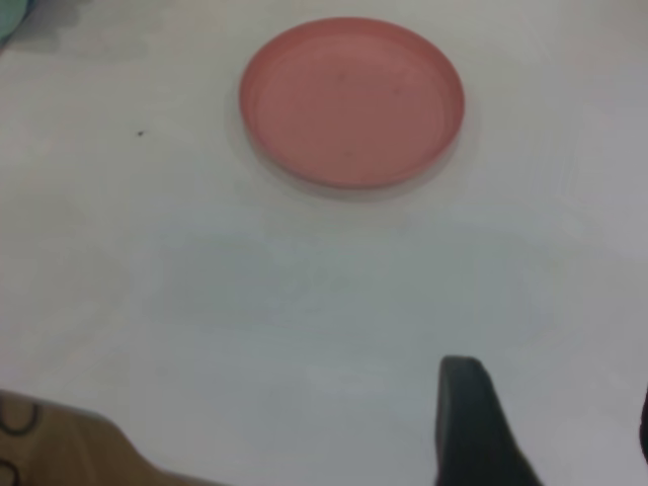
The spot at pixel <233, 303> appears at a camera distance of 471 mm.
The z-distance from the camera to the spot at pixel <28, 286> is 478 mm.
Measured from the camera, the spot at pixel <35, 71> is 595 mm away.
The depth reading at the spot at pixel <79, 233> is 502 mm.
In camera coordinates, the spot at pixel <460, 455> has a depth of 89 mm.
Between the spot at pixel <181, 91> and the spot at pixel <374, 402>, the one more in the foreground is the spot at pixel <374, 402>.
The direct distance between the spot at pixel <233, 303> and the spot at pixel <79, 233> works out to 143 mm.
